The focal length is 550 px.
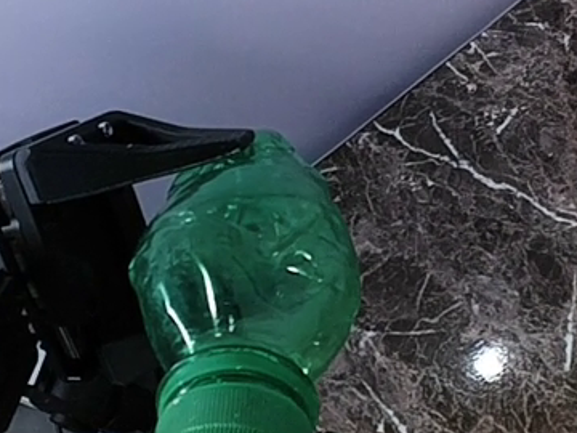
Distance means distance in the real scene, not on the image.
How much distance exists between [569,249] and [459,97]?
23.3 cm

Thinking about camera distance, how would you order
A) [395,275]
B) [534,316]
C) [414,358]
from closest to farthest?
[534,316] → [414,358] → [395,275]

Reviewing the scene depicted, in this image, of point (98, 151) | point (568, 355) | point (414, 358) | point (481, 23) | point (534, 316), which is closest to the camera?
point (98, 151)

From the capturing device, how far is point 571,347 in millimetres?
392

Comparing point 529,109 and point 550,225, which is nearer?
point 550,225

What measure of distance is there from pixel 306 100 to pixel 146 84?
0.636 feet

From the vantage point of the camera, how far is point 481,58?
61.1 centimetres

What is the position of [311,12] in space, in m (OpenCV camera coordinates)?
(0.028, -0.225, 0.578)

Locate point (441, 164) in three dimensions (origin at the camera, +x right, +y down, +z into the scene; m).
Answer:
(0.160, -0.053, 0.558)

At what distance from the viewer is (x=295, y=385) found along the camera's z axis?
0.102 meters

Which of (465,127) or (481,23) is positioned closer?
(465,127)

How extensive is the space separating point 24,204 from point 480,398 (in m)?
0.370

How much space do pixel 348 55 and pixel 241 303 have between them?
1.805 feet

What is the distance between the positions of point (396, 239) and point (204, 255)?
1.383 feet

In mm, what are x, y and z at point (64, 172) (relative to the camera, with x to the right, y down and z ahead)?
(-76, -14, 175)

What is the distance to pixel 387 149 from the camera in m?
0.608

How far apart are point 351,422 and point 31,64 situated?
0.448 metres

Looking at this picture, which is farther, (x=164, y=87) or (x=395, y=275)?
(x=164, y=87)

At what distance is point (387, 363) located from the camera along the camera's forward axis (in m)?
0.467

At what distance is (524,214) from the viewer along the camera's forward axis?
478mm

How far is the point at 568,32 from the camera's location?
0.564 metres

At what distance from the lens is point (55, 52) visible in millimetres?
487

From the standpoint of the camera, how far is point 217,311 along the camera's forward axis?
126mm
